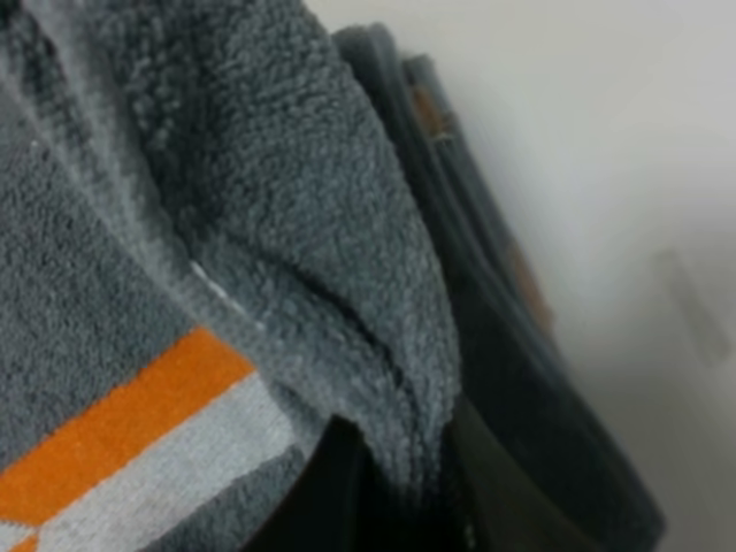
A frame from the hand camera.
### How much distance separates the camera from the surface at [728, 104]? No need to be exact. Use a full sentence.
The depth of the surface at [728, 104] is 214 millimetres.

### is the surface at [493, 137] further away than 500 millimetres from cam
No.

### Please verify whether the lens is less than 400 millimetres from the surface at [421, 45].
Yes.

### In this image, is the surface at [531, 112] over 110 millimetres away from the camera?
Yes.

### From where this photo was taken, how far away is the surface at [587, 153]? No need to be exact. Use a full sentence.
The surface at [587, 153] sits 233 millimetres from the camera.

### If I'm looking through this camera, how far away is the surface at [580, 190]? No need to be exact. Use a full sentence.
The distance from the camera to the surface at [580, 190] is 232 millimetres.

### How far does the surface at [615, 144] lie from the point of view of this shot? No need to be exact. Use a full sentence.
Along the camera's viewing axis, the surface at [615, 144] is 230 millimetres out.

